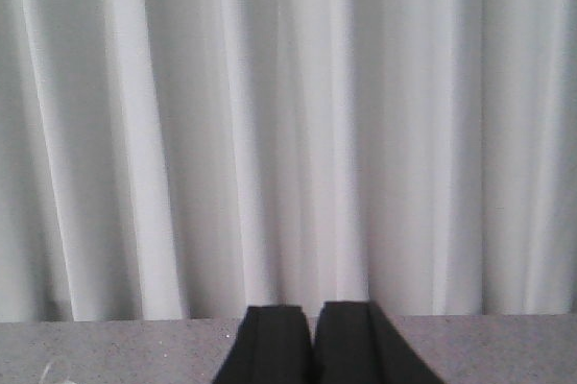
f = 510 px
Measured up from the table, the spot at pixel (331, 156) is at 22.6 cm.
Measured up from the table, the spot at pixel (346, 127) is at 26.5 cm.
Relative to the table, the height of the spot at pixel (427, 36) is 37.3 cm.
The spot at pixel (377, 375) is 28.9 cm above the table.
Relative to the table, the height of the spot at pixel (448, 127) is 26.0 cm.
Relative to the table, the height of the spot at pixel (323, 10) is 41.1 cm.
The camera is 33.9 cm above the table.
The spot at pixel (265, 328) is 29.2 cm above the table.
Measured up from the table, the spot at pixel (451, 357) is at 0.0 cm.
